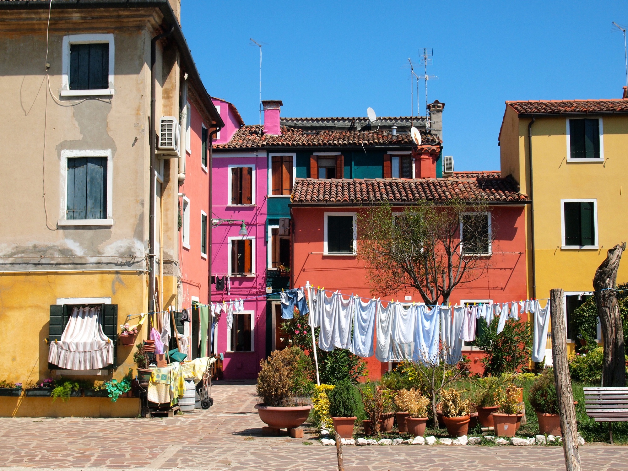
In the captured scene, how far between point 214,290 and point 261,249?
8.35 feet

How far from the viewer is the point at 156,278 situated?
15.7 metres

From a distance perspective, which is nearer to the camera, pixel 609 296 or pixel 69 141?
pixel 609 296

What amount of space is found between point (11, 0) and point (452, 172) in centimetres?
1967

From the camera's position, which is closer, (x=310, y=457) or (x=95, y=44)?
(x=310, y=457)

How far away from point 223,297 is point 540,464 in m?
18.5

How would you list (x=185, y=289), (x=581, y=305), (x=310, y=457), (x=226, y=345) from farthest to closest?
1. (x=226, y=345)
2. (x=581, y=305)
3. (x=185, y=289)
4. (x=310, y=457)

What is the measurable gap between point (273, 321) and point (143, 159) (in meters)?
12.7

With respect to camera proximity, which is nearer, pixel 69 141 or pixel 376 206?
pixel 69 141

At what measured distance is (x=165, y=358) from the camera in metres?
14.9

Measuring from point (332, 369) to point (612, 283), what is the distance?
7.22 meters

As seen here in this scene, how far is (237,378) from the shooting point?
1032 inches

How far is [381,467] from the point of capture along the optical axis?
9.40 meters

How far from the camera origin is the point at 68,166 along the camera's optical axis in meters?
15.0

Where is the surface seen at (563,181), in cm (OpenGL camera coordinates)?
(897, 196, -2344)

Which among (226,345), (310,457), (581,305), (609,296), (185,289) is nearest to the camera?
(310,457)

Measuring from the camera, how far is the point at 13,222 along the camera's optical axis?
48.7 feet

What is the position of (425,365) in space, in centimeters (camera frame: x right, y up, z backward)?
(234, -274, -1375)

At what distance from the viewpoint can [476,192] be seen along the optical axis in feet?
75.9

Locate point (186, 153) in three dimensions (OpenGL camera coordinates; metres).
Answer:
(-3.73, 2.41, -19.06)

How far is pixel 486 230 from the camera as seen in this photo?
22688 mm

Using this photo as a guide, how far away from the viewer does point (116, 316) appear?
14359mm

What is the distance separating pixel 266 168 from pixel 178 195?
34.3ft
